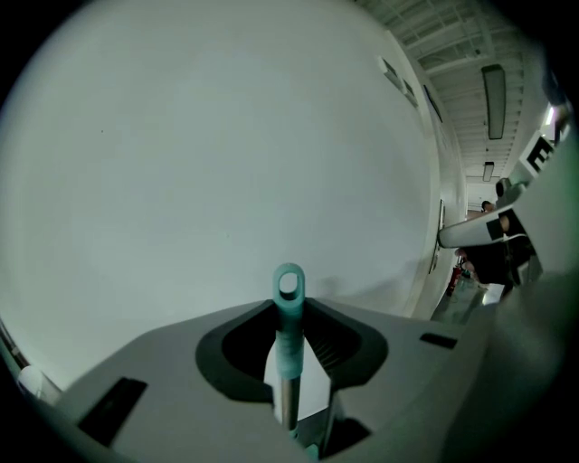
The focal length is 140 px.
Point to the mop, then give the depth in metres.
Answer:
(288, 344), 0.097 metres

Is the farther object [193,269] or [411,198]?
[411,198]

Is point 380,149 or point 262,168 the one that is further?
point 380,149

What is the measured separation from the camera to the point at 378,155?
0.638 ft

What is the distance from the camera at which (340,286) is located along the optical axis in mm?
196

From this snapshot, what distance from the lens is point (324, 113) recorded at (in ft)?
0.473

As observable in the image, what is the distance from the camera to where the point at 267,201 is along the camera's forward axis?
0.442ft

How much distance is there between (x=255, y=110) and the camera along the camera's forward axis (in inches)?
4.48

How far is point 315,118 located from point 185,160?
0.509ft

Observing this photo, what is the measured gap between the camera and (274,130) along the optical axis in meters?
0.125

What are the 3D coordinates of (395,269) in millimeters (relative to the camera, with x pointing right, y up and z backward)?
(249, -91, -271)

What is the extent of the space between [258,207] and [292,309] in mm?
97

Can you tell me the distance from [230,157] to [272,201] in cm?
6.0

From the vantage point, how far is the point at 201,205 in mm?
111

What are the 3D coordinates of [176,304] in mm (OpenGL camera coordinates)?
(-121, -77, -110)

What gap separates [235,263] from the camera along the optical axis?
13.1cm

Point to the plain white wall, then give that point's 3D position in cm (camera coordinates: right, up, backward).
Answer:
[226,153], at (-6.1, 7.5, -11.2)

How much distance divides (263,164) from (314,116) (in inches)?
3.80

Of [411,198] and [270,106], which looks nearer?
[270,106]
